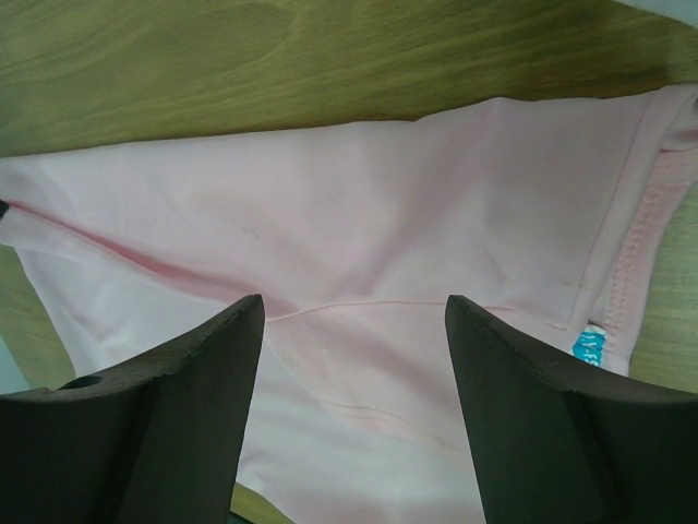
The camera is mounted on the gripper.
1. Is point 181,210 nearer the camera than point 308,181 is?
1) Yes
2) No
2)
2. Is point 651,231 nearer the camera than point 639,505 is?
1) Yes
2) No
2)
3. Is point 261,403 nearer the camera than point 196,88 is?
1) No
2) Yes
1)
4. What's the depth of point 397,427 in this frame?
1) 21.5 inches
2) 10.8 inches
2)
